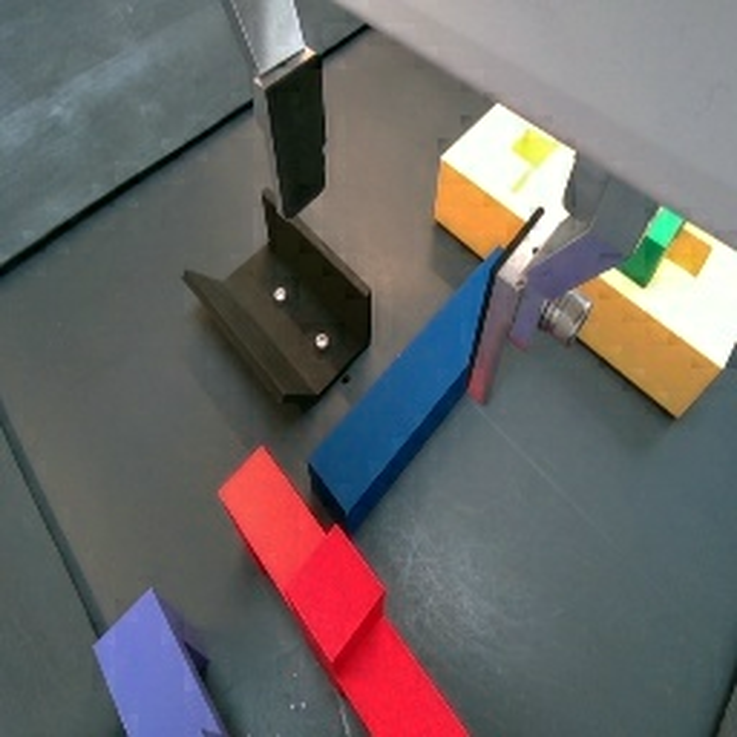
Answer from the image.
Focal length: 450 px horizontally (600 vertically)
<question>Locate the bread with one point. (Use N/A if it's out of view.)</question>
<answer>N/A</answer>
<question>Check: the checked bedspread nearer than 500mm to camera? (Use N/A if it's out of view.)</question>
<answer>N/A</answer>
